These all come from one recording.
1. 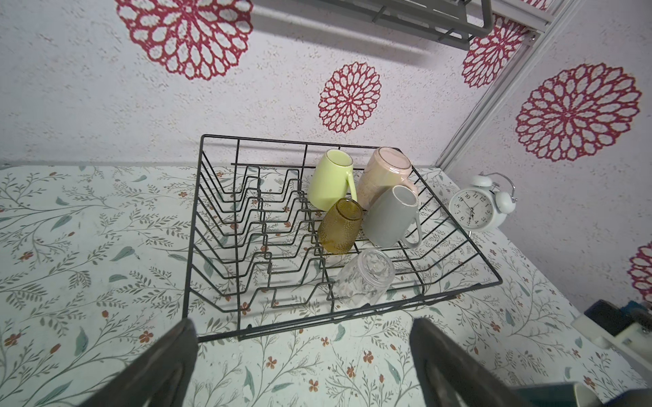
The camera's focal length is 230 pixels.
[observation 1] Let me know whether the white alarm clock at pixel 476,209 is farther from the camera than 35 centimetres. yes
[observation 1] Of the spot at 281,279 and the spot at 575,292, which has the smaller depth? the spot at 281,279
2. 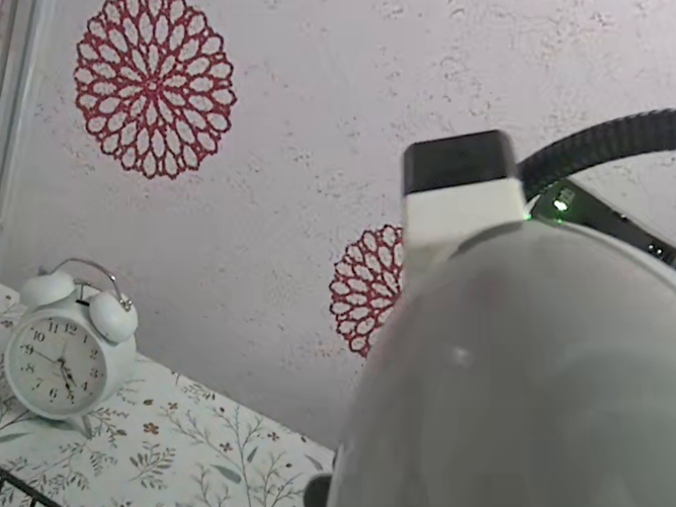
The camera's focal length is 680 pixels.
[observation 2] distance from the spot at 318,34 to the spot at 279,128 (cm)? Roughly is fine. 11 centimetres
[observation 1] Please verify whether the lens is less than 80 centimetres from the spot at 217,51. yes
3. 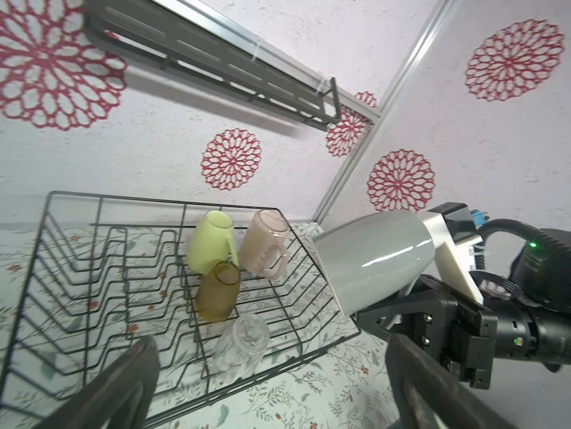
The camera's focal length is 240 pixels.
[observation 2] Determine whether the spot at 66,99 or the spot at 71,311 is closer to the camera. the spot at 71,311
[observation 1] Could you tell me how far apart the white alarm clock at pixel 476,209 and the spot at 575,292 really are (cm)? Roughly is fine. 31 centimetres
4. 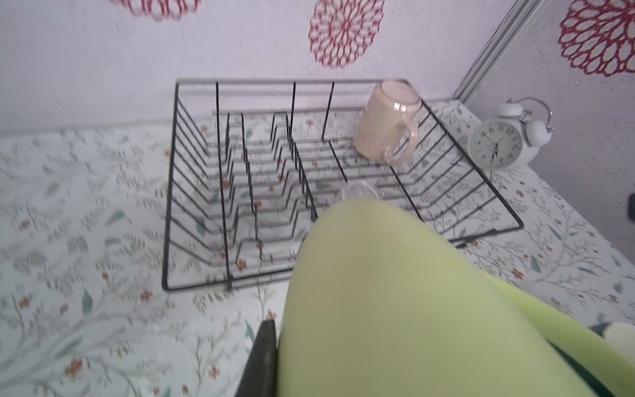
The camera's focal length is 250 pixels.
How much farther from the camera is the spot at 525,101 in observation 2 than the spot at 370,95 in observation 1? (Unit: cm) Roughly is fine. 11 centimetres
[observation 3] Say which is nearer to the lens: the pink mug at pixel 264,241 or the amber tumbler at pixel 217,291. the amber tumbler
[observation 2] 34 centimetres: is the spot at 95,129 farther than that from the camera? yes
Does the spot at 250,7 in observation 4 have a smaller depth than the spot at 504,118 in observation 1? yes
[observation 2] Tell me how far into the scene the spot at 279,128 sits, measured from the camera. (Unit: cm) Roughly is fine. 77 centimetres
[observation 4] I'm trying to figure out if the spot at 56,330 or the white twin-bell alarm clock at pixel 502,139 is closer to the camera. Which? the spot at 56,330
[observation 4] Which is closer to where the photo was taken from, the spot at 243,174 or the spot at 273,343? the spot at 273,343
